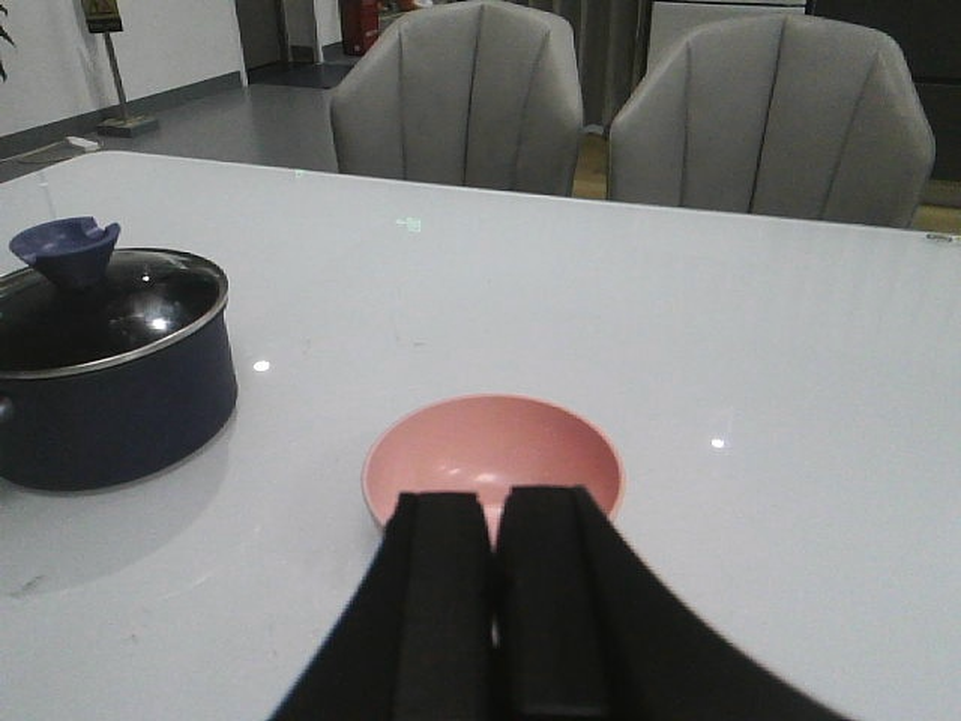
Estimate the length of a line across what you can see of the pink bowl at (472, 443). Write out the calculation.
Actual span ≈ 13.1 cm
Edges: (365, 467), (620, 467)
Span in the image = 620 − 365 = 255 px
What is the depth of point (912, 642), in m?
0.356
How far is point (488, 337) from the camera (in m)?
0.617
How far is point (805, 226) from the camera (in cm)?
82.8
